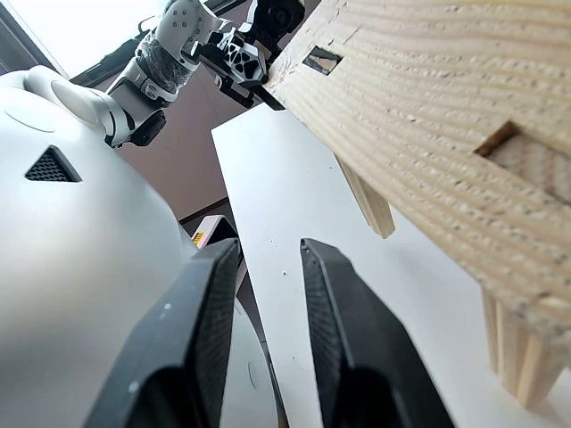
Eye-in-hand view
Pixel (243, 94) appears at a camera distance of 25.8 centimetres.
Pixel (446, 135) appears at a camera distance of 9.3 centimetres.
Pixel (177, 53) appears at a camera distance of 31.8 centimetres.
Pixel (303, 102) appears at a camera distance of 16.6 centimetres.
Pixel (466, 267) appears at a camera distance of 7.3 centimetres.
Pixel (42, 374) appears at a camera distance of 9.5 centimetres.
